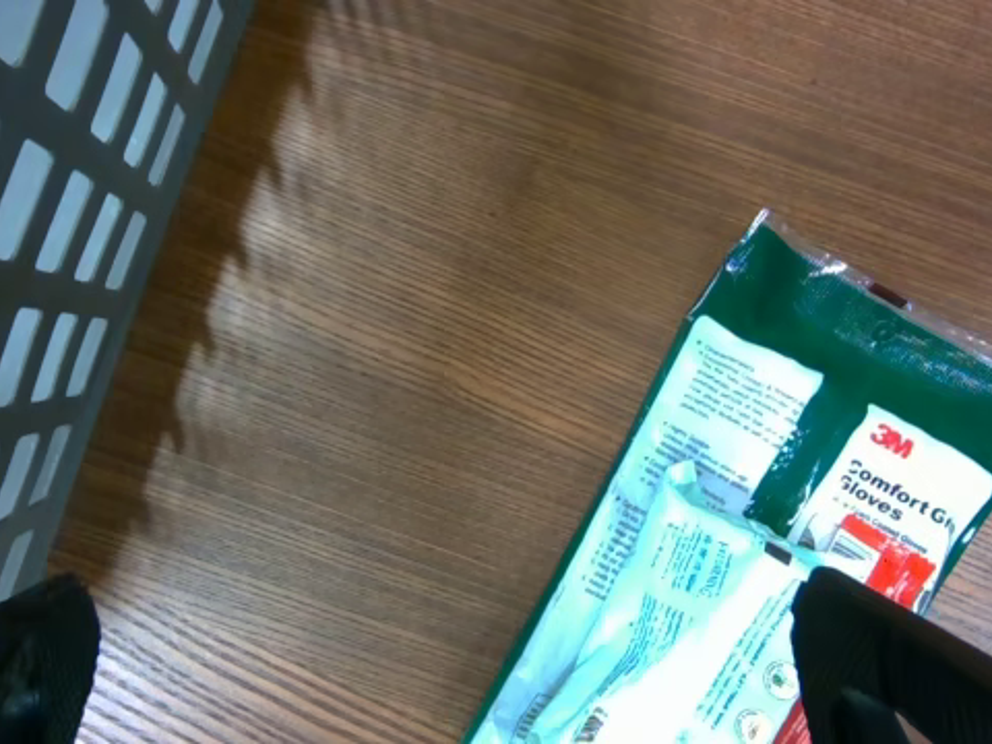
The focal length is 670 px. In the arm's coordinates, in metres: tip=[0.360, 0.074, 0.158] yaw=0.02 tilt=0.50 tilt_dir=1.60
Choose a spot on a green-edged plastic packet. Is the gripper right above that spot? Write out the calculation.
Green-edged plastic packet: at (842, 414)
Spot straight below the gripper: (445, 476)
Offset right in the image ≈ 0.151 m
Offset up in the image ≈ 0.026 m
Image right, in the arm's axes = (cos(yaw), sin(yaw)) = (cos(0.02), sin(0.02)) = (1.000, 0.020)
Image up, in the arm's axes = (-sin(yaw), cos(yaw)) = (-0.020, 1.000)
Move = offset right * image right + offset up * image up = 0.151 * (1.000, 0.020) + 0.026 * (-0.020, 1.000) = (0.150, 0.029) m
Goal = tip + move = (0.360, 0.074) + (0.150, 0.029) = (0.510, 0.103) m
Length of the move = sqrt(0.150^2 + 0.029^2) = 0.153 m
Lined up (within 0.02 m)? 0.153 >= 0.02, so no
